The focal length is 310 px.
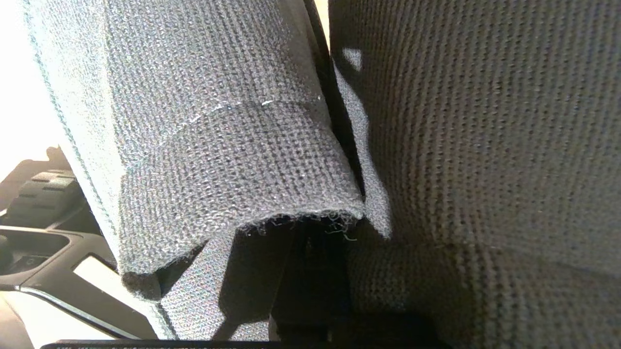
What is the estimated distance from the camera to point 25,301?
0.235 metres

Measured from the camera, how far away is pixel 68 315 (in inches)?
9.41

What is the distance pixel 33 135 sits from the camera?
431mm

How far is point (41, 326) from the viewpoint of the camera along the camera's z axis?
241 millimetres

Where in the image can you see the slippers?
[437, 145]

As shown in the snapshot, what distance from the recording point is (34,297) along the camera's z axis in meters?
0.234

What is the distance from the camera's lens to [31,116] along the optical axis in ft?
1.380

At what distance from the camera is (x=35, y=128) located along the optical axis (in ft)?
1.402
